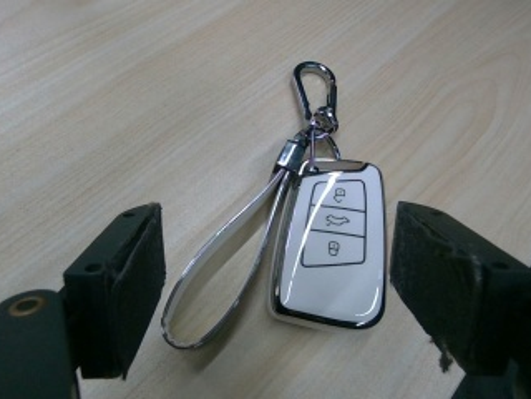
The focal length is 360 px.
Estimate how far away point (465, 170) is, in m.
0.168
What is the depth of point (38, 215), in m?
0.138
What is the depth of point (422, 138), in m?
0.173
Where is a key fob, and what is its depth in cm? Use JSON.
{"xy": [327, 276], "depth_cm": 12.4}
